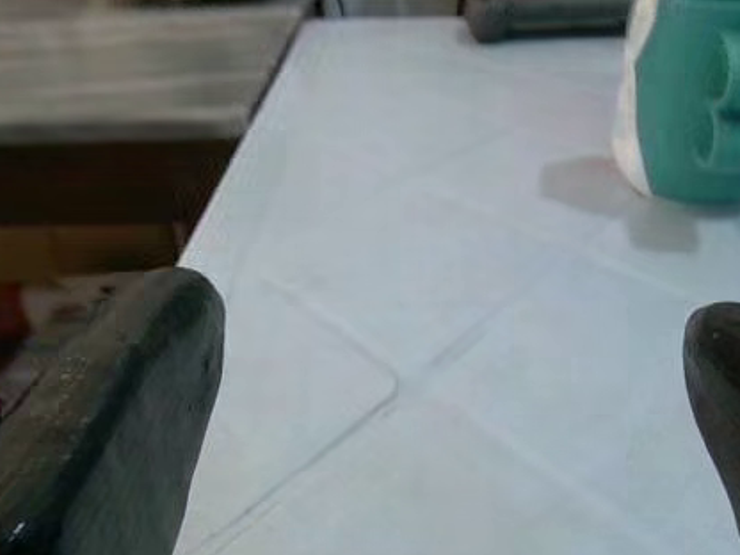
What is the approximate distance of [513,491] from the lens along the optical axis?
0.190 m

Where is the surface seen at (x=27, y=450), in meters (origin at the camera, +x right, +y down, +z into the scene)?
(-0.029, 0.015, 0.063)

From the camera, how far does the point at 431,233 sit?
323 mm

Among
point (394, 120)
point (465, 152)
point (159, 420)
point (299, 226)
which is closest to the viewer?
point (159, 420)

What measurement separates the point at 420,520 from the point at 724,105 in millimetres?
206

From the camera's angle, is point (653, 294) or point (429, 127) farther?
point (429, 127)

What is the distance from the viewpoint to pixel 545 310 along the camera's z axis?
0.265m

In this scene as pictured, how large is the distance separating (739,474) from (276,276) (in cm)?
22.7

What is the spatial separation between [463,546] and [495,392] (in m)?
0.061

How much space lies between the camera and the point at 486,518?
18.3 cm

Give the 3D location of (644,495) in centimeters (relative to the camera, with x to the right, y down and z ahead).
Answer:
(7.2, 5.7, 18.7)

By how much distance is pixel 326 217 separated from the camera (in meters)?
0.343

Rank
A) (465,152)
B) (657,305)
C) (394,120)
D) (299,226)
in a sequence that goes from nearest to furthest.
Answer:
(657,305)
(299,226)
(465,152)
(394,120)

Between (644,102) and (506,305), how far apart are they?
0.411 ft

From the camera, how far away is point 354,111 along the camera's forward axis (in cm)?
48.5

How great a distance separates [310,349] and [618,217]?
0.167 meters

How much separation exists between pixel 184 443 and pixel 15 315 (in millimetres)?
1214

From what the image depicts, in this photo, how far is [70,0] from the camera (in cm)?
86.1

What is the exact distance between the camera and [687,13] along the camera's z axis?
11.22 inches

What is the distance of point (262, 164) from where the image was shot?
1.335 feet

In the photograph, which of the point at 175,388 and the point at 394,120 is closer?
the point at 175,388

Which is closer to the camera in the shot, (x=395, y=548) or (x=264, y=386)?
(x=395, y=548)

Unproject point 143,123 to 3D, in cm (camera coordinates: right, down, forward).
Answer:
(-15.0, -10.2, 48.5)
